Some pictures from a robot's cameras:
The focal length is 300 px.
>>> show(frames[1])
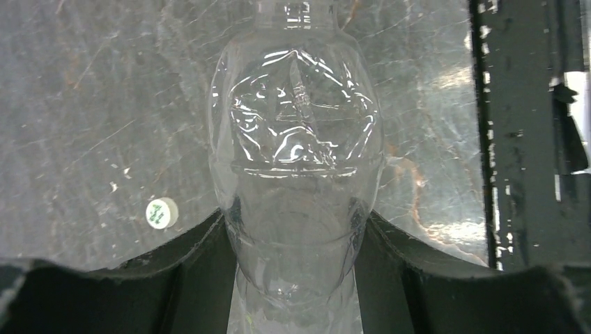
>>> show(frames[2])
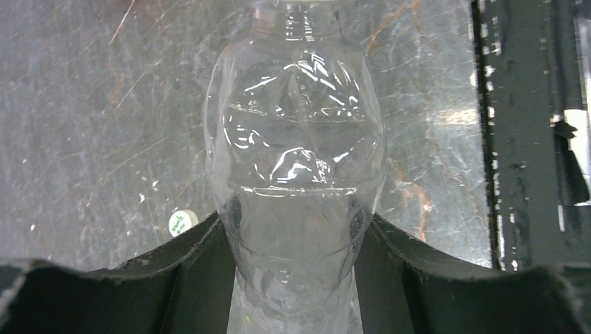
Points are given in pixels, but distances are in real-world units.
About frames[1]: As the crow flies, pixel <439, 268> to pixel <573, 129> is 21 cm.
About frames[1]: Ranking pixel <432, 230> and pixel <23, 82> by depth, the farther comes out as pixel <23, 82>.
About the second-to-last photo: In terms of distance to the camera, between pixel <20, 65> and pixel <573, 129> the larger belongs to pixel <20, 65>.
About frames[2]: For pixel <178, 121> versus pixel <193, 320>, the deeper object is pixel <178, 121>.
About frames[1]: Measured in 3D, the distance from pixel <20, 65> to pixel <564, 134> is 54 cm.
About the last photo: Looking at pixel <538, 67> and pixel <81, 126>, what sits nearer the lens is pixel <538, 67>.
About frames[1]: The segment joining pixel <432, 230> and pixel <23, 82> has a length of 47 cm.
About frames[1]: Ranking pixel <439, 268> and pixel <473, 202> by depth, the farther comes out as pixel <473, 202>.
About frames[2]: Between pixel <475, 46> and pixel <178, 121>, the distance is 30 cm.
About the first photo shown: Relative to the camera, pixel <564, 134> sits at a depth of 20 cm.
